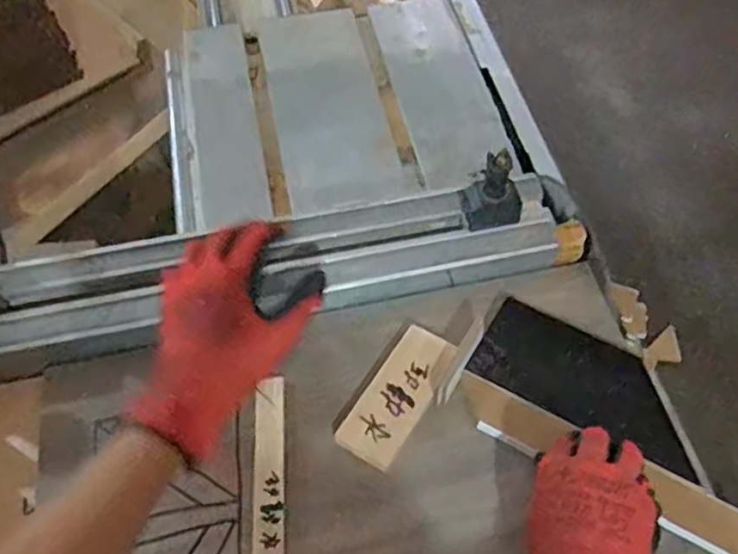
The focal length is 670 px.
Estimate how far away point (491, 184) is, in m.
0.58
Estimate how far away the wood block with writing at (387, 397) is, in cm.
56.4
